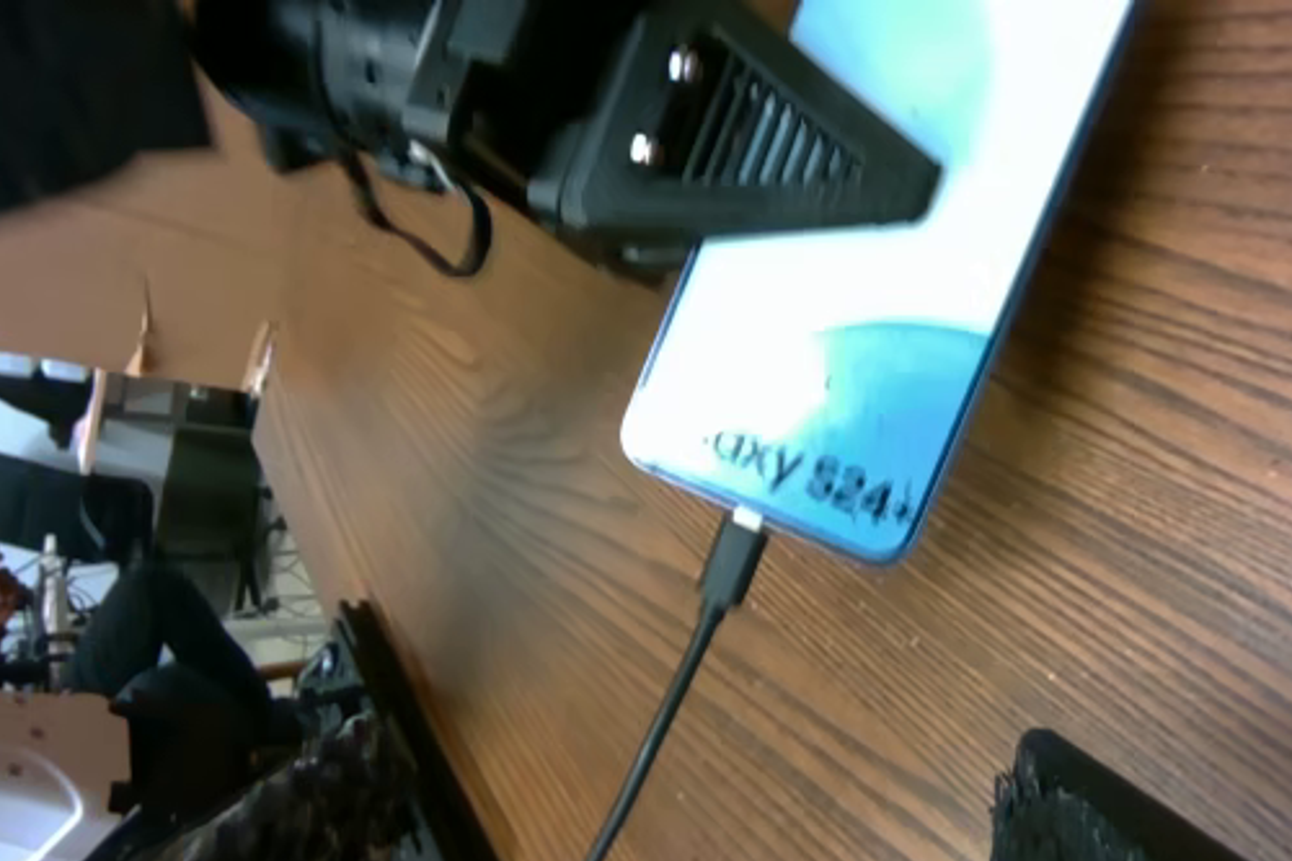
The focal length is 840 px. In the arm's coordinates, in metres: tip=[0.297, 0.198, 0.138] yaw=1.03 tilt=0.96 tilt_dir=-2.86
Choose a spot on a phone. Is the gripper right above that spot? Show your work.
Phone: pixel (833, 327)
Going straight down, the gripper lands at: (1173, 685)
Error right in the picture ≈ -0.044 m
Error up in the picture ≈ 0.082 m
Picture right, in the arm's axes = (cos(yaw), sin(yaw)) = (cos(1.03), sin(1.03)) = (0.515, 0.857)
Picture up, in the arm's axes = (-sin(yaw), cos(yaw)) = (-0.857, 0.515)
Move = error right × picture right + error up × picture up = -0.044 × (0.515, 0.857) + 0.082 × (-0.857, 0.515) = (-0.093, 0.005) m
Goal = tip + move = (0.297, 0.198) + (-0.093, 0.005) = (0.204, 0.203) m
Length of the move = √((-0.093)² + 0.005²) = 0.093 m
Lined up (within 0.02 m)? 0.093 ≥ 0.02, so no
